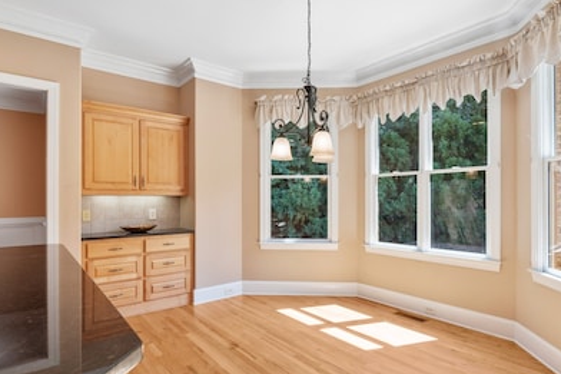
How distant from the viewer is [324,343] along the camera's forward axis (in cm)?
303

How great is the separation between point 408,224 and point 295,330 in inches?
67.8

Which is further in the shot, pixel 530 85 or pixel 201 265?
pixel 201 265

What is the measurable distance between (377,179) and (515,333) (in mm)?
2130

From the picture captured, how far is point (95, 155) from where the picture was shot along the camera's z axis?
399cm

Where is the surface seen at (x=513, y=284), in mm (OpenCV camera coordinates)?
(2073, 867, 2989)

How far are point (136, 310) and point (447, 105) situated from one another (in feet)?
13.0

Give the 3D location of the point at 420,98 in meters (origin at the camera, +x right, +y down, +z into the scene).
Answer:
(1.48, -0.92, 3.69)

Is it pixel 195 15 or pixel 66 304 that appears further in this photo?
pixel 195 15

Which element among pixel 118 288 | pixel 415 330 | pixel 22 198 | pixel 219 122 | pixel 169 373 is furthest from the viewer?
pixel 22 198

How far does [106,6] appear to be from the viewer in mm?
3248

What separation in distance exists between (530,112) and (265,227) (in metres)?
3.14

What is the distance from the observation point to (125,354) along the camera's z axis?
751 mm

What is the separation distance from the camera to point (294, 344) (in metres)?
3.02

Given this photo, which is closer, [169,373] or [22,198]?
[169,373]

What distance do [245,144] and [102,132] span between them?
5.31 ft

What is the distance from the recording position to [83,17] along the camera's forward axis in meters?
3.45

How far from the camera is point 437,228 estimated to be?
3677 millimetres

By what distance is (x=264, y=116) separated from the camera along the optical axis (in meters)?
4.65

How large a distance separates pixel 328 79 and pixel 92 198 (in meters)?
3.14

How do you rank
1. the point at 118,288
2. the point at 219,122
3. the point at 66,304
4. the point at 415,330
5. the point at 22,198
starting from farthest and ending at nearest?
the point at 22,198 > the point at 219,122 > the point at 118,288 > the point at 415,330 > the point at 66,304

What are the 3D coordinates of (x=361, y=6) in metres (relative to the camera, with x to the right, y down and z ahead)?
(0.70, -1.52, 3.06)

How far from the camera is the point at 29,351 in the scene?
2.53 ft
